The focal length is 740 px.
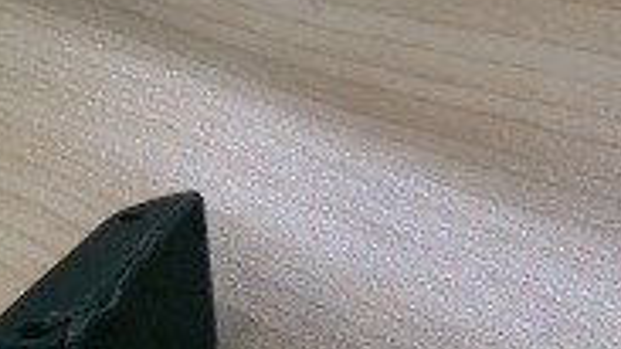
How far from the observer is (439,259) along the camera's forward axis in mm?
109

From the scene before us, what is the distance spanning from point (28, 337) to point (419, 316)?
0.06 metres

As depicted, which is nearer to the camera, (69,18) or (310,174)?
(310,174)

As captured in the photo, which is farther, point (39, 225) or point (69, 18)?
point (69, 18)

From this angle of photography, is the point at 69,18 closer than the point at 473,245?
No

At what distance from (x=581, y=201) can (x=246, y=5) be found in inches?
2.75

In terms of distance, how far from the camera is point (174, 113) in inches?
5.05

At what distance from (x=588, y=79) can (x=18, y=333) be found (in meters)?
0.10

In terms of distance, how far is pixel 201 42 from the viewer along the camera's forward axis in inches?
5.34

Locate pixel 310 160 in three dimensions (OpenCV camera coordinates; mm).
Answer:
(0, -2, 120)

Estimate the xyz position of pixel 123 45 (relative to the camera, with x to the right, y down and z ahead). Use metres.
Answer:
(-0.032, -0.022, 0.137)

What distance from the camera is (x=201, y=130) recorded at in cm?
12.6

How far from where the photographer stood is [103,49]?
5.41 inches

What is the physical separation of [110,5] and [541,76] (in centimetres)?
7.9

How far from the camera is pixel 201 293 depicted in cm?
9.0

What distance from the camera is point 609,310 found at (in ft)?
0.33

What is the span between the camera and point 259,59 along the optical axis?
13.2cm

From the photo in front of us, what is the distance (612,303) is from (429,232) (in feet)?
0.10

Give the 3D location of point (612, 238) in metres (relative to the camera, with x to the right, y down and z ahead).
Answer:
(0.046, 0.010, 0.107)

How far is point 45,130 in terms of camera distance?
130 millimetres
